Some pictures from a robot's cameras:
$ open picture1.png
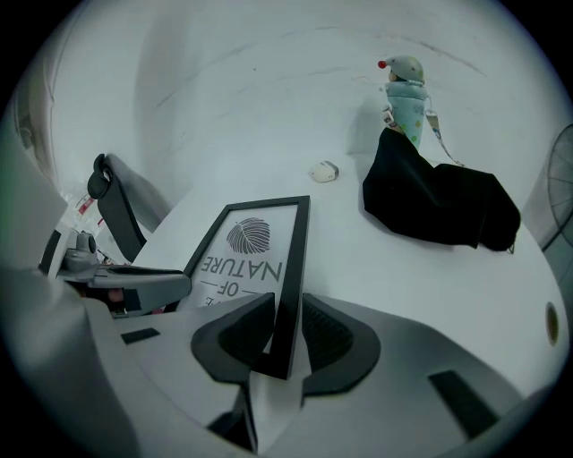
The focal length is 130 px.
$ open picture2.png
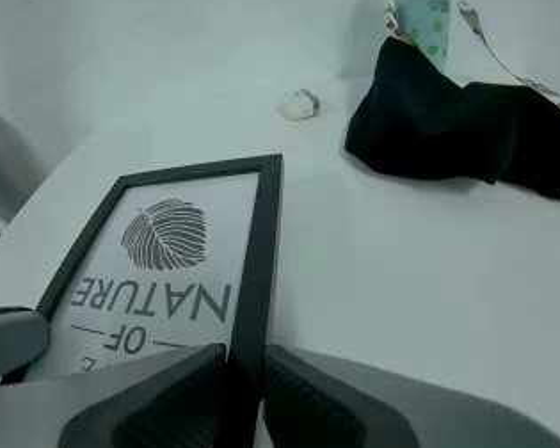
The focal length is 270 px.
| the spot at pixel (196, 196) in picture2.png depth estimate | 17.6 cm. |
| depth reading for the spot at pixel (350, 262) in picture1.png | 13.2 cm. |
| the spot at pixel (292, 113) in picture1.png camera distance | 27.4 cm. |
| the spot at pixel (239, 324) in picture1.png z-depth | 6.2 cm. |
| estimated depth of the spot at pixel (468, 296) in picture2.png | 16.6 cm. |
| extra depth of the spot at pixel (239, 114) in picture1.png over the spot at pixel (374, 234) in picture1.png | 13.6 cm. |
